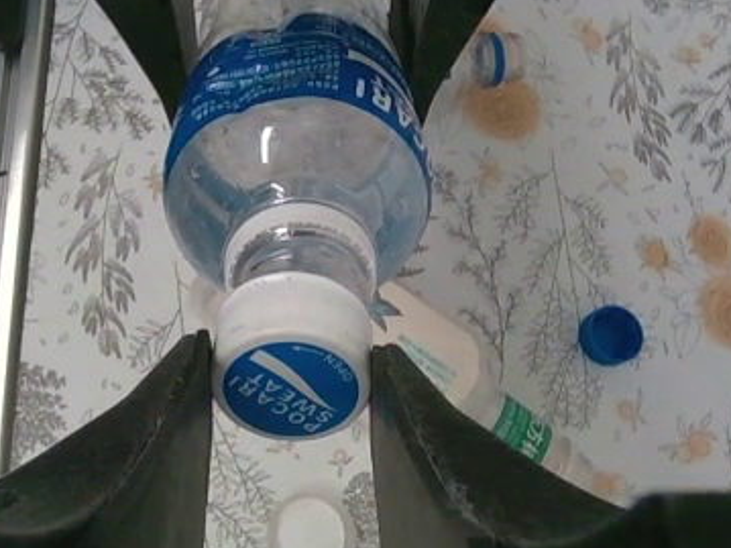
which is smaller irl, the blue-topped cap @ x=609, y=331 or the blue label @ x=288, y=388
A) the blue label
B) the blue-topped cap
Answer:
A
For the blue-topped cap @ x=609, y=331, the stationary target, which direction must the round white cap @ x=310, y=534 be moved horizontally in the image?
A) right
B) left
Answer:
A
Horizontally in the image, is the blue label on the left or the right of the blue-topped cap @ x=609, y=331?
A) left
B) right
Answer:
A
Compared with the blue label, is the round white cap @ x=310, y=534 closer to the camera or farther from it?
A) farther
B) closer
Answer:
B
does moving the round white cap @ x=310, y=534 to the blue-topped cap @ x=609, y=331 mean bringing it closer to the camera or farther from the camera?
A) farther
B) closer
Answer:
A
